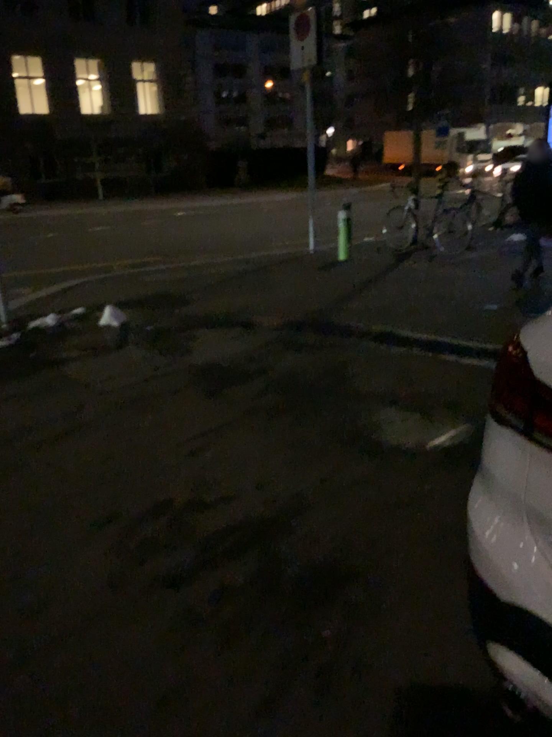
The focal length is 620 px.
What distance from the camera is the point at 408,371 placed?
4.29m

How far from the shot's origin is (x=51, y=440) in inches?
131

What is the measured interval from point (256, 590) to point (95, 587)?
0.57 meters

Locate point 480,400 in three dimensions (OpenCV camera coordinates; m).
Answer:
(1.28, 0.25, 3.84)

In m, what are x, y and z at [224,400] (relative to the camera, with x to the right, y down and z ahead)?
(-0.31, 0.25, 3.82)

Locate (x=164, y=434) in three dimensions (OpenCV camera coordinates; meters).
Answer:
(-0.60, 0.40, 3.36)

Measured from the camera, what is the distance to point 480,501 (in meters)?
1.44

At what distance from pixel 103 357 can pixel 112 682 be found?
10.2ft

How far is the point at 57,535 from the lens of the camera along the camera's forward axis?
2.46 meters

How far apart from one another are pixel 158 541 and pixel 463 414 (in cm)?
197

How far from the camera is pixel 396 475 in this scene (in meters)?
2.91

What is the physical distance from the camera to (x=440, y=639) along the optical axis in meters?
1.91

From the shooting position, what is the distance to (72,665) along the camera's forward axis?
184 cm

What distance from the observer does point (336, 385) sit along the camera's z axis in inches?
158

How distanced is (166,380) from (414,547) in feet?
7.45

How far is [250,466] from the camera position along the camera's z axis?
3.01 m

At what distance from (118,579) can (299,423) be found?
1506 millimetres

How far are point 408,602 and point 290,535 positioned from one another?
1.83ft
